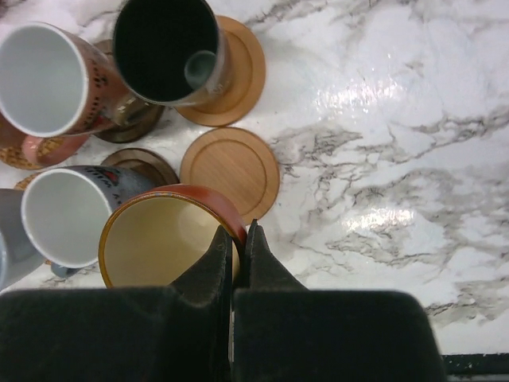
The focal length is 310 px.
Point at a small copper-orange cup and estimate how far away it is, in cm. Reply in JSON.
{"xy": [160, 232], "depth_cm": 16.2}
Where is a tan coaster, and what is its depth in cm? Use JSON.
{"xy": [231, 161], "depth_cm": 27.5}
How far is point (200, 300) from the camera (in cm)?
6.7
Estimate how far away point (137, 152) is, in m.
0.285
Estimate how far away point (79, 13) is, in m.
0.277
